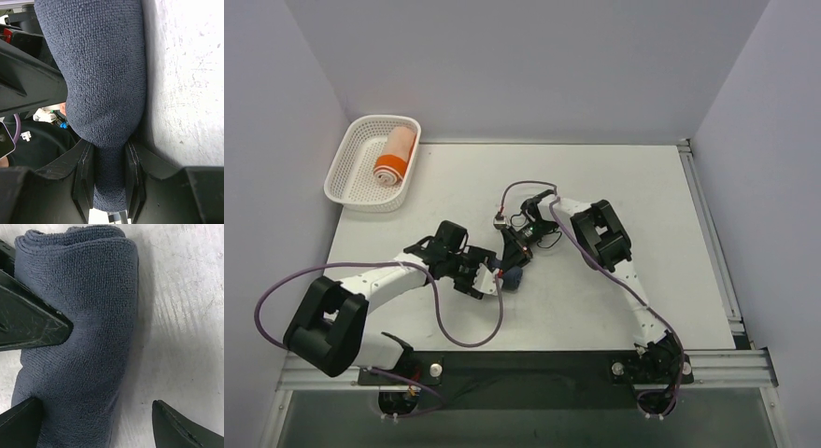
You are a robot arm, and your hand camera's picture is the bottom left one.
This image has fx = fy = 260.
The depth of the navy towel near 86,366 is 13.3 centimetres.
